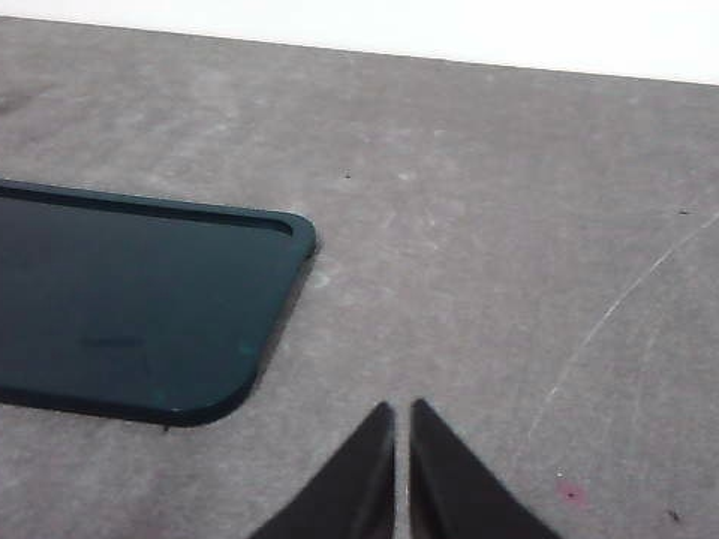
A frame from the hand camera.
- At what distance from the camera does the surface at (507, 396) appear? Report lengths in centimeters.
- roughly 28.9 cm
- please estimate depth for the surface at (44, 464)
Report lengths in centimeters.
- roughly 25.7 cm
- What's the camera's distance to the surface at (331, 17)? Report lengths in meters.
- roughly 0.675 m
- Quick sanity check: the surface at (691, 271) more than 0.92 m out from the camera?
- no
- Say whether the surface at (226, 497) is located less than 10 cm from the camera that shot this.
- no
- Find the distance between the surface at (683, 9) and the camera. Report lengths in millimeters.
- roughly 607 mm
